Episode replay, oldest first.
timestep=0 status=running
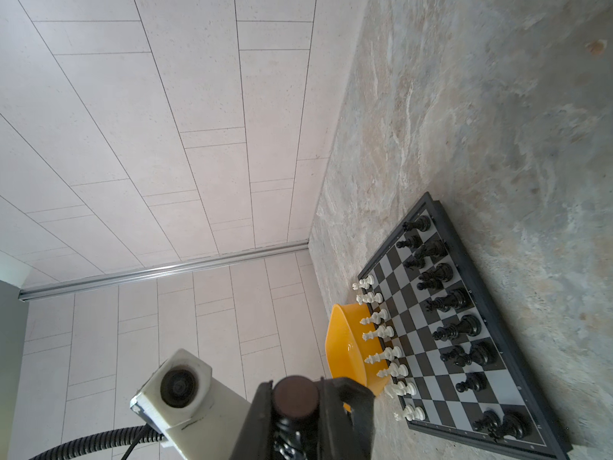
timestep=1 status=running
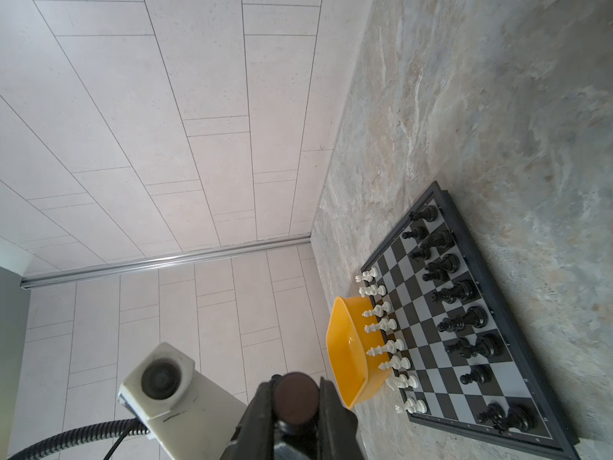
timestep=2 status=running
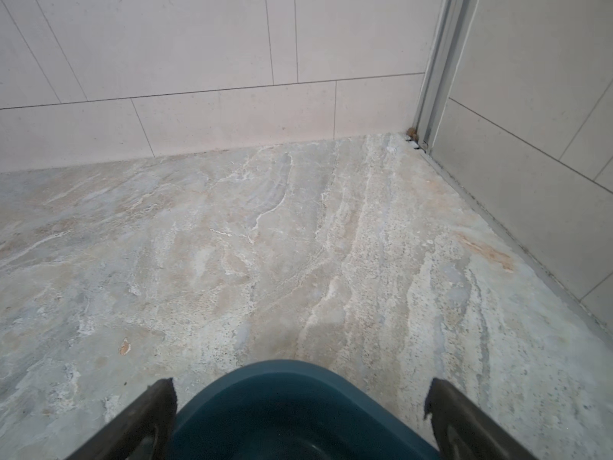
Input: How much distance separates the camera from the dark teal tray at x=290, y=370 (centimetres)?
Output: 10.5cm
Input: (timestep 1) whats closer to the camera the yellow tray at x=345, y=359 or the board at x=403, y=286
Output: The board
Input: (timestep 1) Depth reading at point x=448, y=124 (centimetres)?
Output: 29.9cm
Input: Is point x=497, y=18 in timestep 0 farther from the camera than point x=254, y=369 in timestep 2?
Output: Yes
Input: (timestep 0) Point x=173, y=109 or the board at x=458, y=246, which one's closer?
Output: The board at x=458, y=246
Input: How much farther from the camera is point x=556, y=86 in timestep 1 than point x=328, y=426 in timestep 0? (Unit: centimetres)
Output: 13.8cm
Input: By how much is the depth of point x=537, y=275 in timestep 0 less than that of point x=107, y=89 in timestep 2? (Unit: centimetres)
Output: 15.8cm
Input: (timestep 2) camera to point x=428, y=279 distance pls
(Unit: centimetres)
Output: 22.4cm
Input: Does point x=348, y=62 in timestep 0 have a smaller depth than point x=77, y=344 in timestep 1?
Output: Yes
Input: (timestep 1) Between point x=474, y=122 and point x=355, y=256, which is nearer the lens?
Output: Point x=474, y=122
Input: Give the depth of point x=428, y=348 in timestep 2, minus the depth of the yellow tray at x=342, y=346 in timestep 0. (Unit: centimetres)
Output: -46.1cm
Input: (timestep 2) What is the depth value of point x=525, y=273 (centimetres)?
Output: 22.9cm
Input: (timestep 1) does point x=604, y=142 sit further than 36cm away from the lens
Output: No
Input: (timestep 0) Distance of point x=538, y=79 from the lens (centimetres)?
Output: 20.8cm
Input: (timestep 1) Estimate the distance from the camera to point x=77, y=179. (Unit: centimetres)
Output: 55.2cm
